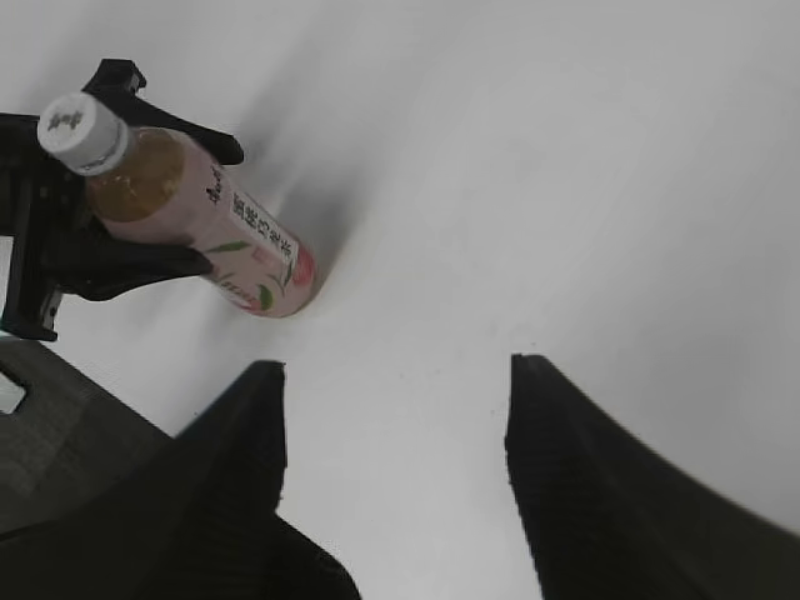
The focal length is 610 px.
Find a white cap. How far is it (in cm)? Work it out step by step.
Pixel: (79, 130)
Opposite edges: (62, 162), (105, 106)
Apparent span = √((105 - 62)² + (162 - 106)²) = 71 px
Real span ≈ 2.9 cm
Depth = focal length · real span / apparent span = 610 · 2.9 / 71 = 24.9 cm
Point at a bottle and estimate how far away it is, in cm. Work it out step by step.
Pixel: (156, 190)
Opposite edges: (155, 243), (206, 153)
Apparent span = √((206 - 155)² + (243 - 153)²) = 103 px
Real span ≈ 5.2 cm
Depth = focal length · real span / apparent span = 610 · 5.2 / 103 = 30.8 cm
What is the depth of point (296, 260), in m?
0.422
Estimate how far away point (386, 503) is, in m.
0.398
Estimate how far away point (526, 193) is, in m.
0.440
